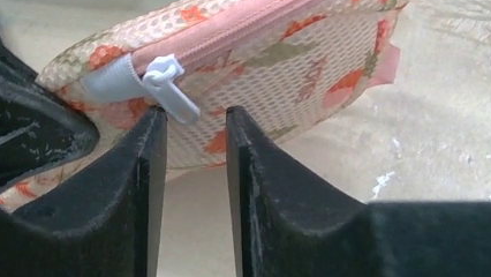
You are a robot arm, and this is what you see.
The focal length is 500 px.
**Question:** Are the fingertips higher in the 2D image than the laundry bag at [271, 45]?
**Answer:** No.

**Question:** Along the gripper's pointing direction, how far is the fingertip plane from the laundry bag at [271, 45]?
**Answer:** I'd say 1.1 cm.

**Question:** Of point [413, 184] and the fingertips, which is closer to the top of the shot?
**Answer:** The fingertips are closer to the top edge than point [413, 184].

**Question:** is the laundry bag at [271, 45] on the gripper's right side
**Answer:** yes

